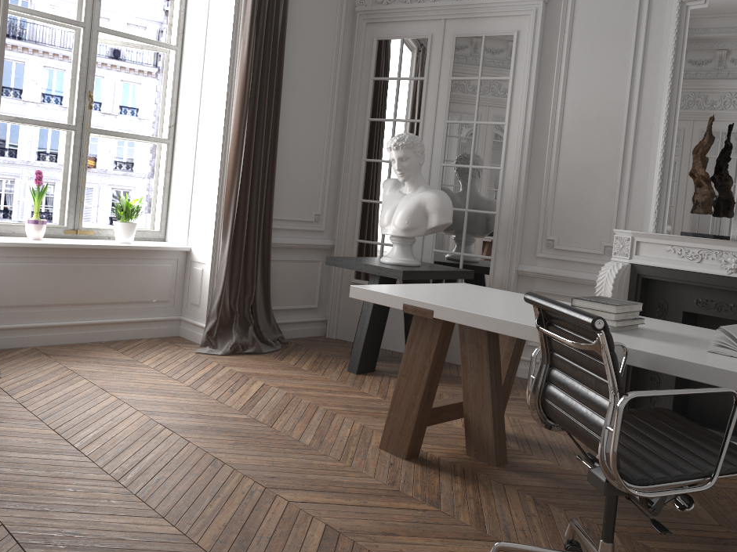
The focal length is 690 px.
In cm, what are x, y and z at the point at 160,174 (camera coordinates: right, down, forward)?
(-167, -81, 555)

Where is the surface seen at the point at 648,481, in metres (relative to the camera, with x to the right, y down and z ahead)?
(0.72, 0.53, 1.83)

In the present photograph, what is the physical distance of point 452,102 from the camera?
206 inches

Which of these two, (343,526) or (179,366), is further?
(179,366)

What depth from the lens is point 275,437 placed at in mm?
3378

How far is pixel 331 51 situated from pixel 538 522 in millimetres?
4101

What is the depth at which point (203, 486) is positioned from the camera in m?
2.76

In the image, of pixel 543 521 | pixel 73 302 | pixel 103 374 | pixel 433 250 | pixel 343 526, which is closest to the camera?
pixel 343 526

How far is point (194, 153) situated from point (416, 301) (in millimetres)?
2864

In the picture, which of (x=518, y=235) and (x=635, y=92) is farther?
(x=518, y=235)

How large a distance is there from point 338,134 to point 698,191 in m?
2.86

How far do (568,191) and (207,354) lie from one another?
279cm

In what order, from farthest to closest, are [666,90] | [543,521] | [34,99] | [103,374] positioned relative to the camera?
[34,99] → [666,90] → [103,374] → [543,521]

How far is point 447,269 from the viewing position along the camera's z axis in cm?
479

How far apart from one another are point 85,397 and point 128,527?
4.89 ft

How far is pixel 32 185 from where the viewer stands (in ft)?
24.6

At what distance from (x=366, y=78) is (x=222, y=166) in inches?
57.0

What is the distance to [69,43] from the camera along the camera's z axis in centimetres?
748

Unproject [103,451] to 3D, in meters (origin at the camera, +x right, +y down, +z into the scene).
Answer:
(-1.12, 0.74, 3.02)

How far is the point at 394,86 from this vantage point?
17.9 feet

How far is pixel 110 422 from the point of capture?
11.1ft

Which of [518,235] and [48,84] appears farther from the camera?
[48,84]

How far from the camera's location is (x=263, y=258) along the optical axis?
5275 millimetres
